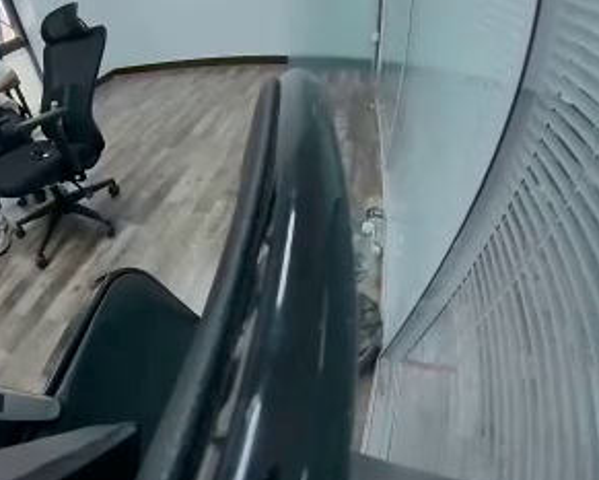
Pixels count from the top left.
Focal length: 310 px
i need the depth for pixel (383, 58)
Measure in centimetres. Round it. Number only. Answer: 225
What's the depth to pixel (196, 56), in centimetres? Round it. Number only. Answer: 340
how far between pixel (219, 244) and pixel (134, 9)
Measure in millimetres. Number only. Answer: 3472
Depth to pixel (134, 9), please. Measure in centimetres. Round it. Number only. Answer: 294
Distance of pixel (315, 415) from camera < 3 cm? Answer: No.
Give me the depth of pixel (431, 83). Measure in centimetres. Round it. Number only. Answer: 100
